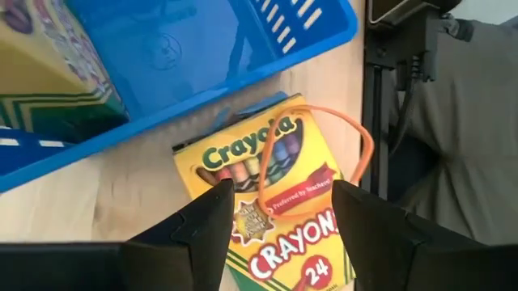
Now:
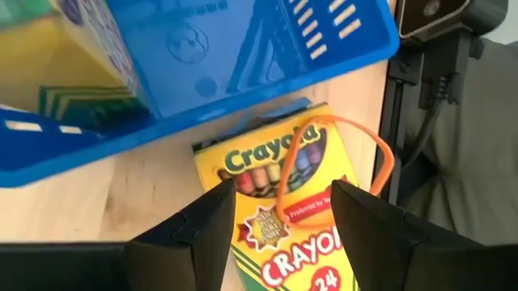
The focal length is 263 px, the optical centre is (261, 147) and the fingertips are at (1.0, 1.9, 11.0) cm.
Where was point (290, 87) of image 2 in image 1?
[262, 76]
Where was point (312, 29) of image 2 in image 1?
[279, 24]
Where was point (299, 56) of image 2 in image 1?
[272, 51]
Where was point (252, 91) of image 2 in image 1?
[225, 83]
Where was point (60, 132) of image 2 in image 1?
[39, 146]
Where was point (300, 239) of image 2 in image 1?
[286, 230]
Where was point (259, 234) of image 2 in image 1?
[243, 228]
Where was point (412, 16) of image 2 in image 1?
[381, 2]
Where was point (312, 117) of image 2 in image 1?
[286, 109]
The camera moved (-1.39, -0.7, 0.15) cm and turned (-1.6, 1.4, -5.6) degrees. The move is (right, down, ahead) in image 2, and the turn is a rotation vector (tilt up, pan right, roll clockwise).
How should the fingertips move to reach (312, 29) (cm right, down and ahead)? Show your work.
Same point in image 1: (279, 24)
Lens distortion: small
Without the rotation = (279, 24) rotated by (1.6, -1.4, 5.6) degrees = (285, 17)
Shift in x = 285 - 312 = -27 px
Pixels from centre = 285 - 261 = 24 px
Depth = (focal length * move right - pixels from centre * move ahead) / shift = (263 * (-1.39) - 24 * 0.15) / (-27) = (-365.57 - 3.6) / (-27) = -369.17 / (-27) = 13.7 cm
Right of the camera = (x - centre x) * depth / focal length = (312 - 261) * 13.7 / 263 = 2.7 cm
Down from the camera = (y - centre y) * depth / focal length = (29 - 147) * 13.7 / 263 = -6.1 cm
Offset = (right, down, depth) - fingertips = (2.7, -6.1, 13.7) - (1.0, 1.9, 11.0) = (1.7, -8.0, 2.7) cm
Between the fingers? no
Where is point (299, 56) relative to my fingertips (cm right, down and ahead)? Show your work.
Same point in image 1: (272, 51)
Lens distortion: small
Without the rotation = (272, 51) rotated by (1.6, -1.4, 5.6) degrees = (275, 44)
Shift in x = 275 - 299 = -24 px
Pixels from centre = 275 - 261 = 14 px
Depth = (focal length * move right - pixels from centre * move ahead) / shift = (263 * (-1.39) - 14 * 0.15) / (-24) = (-365.57 - 2.1) / (-24) = -367.67 / (-24) = 15.3 cm
Right of the camera = (x - centre x) * depth / focal length = (299 - 261) * 15.3 / 263 = 2.2 cm
Down from the camera = (y - centre y) * depth / focal length = (56 - 147) * 15.3 / 263 = -5.3 cm
Offset = (right, down, depth) - fingertips = (2.2, -5.3, 15.3) - (1.0, 1.9, 11.0) = (1.2, -7.2, 4.3) cm
Between the fingers? no
